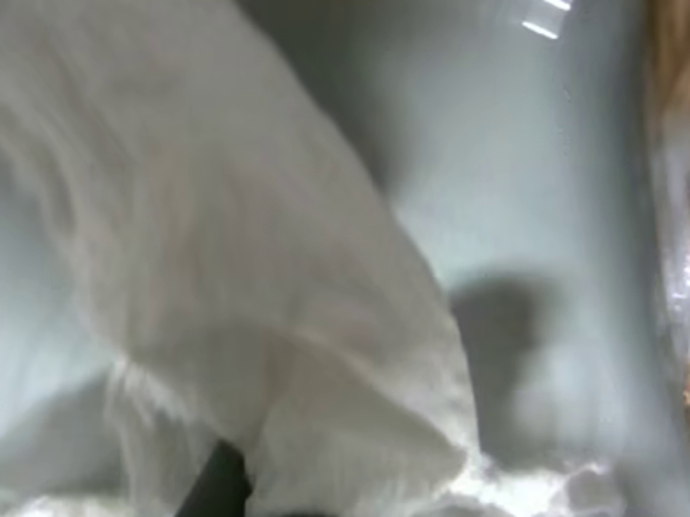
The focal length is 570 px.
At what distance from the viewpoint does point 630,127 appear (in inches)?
3.43

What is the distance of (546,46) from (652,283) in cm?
4.3

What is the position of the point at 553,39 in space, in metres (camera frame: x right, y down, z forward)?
(0.027, -0.029, 0.080)

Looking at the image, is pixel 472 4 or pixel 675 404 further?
pixel 675 404

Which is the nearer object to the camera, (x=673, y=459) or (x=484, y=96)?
(x=484, y=96)

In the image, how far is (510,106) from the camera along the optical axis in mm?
83

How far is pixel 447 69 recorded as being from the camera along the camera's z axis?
0.08 meters

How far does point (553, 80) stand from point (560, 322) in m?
0.04

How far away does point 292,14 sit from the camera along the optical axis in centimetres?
7.6

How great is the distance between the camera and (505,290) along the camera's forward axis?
94mm

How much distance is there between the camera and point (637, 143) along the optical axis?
88 mm

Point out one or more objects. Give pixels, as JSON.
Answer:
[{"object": "napkin", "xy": [225, 293]}]

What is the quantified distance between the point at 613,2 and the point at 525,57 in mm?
12

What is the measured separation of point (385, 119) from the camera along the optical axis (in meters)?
0.08

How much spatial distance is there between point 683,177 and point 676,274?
0.051ft

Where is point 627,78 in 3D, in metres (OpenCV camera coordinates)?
(0.038, -0.025, 0.084)

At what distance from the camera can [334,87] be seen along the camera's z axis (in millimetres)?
80

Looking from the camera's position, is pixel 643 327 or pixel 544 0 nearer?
pixel 544 0
